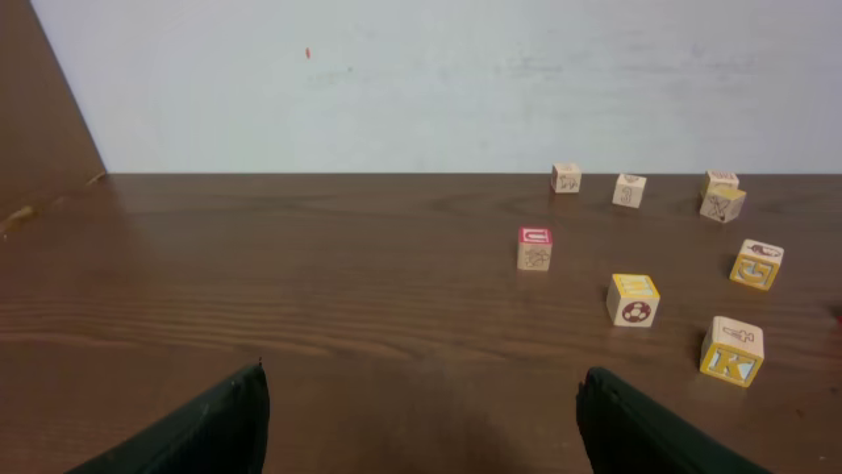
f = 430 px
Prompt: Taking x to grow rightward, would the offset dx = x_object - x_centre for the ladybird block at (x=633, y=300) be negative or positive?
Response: Positive

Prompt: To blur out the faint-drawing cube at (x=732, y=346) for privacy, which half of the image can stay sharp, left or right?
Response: Left

